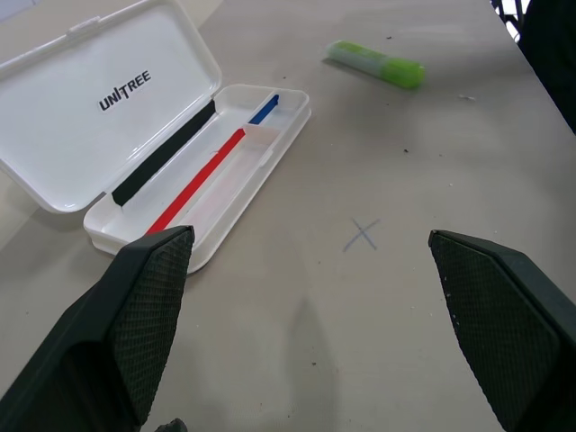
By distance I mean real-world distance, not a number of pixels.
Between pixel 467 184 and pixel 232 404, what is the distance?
0.19 m

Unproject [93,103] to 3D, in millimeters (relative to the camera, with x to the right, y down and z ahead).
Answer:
(-129, -76, 232)

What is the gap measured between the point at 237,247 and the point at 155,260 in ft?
0.46

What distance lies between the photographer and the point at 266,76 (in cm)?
36.7

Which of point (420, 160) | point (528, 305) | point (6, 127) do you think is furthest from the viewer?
point (420, 160)

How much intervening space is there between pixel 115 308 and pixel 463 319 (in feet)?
0.25

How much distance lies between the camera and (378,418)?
0.473 ft

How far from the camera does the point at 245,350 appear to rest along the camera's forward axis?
17.2cm

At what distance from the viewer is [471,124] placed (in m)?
0.27

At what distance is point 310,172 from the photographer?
0.25 m

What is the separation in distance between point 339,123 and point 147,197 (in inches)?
6.34

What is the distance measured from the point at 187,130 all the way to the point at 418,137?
18.0 centimetres

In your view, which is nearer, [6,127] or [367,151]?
[6,127]

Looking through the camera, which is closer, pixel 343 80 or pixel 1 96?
pixel 1 96

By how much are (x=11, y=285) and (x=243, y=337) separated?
0.530 feet

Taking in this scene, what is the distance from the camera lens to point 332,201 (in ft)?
0.76

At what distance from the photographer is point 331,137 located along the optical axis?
28.1 cm

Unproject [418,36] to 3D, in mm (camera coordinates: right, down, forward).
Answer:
(143, -200, 387)

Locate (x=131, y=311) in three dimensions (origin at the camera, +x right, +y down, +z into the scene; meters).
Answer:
(-0.029, 0.018, 0.065)

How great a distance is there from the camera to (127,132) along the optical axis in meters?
0.25

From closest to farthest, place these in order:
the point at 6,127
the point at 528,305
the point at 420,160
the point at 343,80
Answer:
the point at 528,305 → the point at 6,127 → the point at 420,160 → the point at 343,80

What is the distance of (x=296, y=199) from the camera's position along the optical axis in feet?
0.78
